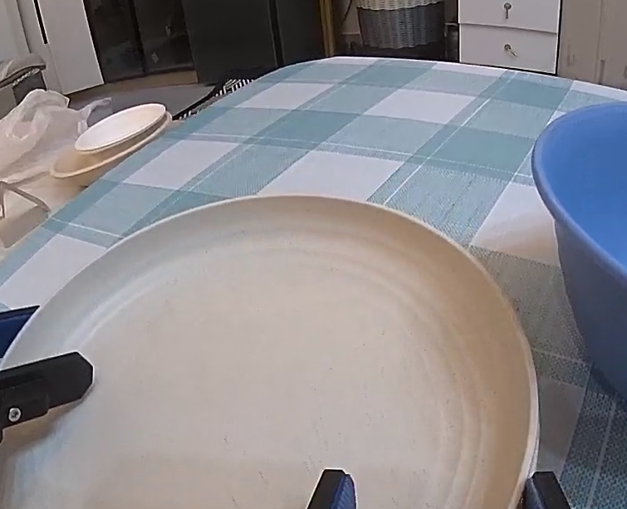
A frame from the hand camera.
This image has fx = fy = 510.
1. Please tell me whether pixel <352, 140> or pixel <69, 92> is farther from the camera. Reply in plain English.
Depth comparison of pixel <352, 140> and pixel <69, 92>: the farther is pixel <69, 92>.
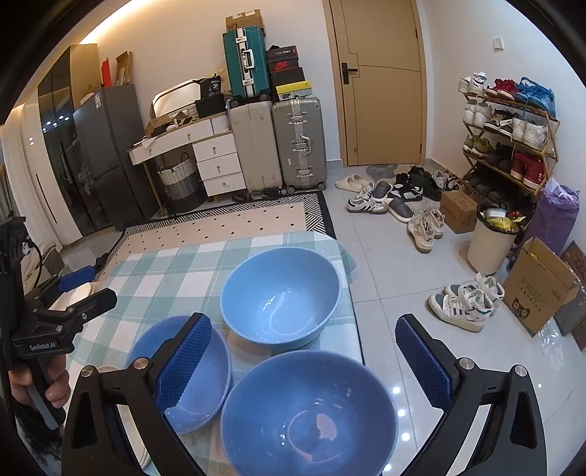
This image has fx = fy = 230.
2. Please tell me whether pixel <280, 294> or pixel <455, 112> is farther from the camera. Reply in plain English.
Depth comparison of pixel <280, 294> and pixel <455, 112>: the farther is pixel <455, 112>.
